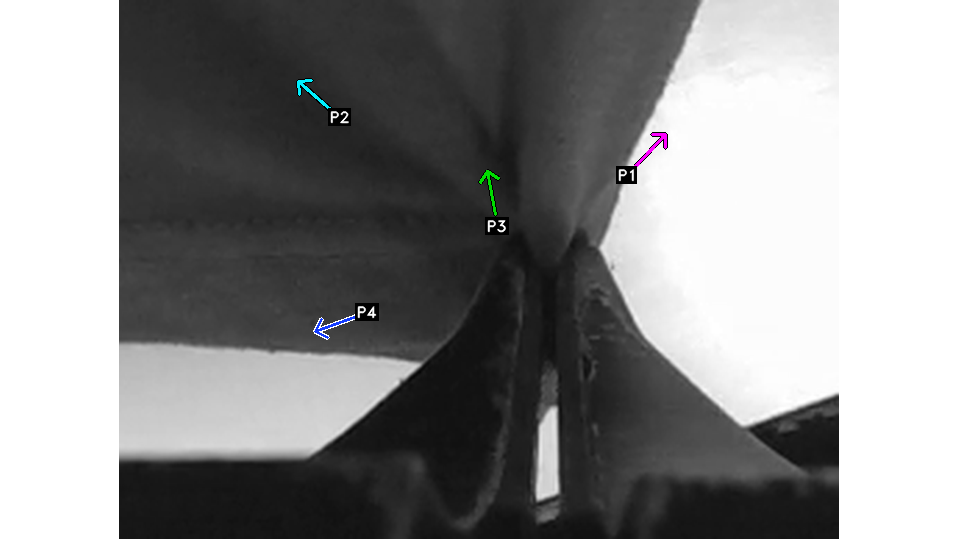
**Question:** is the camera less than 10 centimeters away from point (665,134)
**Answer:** no

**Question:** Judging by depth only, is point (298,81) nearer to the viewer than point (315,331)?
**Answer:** yes

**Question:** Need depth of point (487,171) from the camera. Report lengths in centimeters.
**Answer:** approximately 14.1 centimeters

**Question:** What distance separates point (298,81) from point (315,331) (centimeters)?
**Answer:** approximately 4.3 centimeters

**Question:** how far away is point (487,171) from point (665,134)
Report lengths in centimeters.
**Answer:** approximately 2.4 centimeters

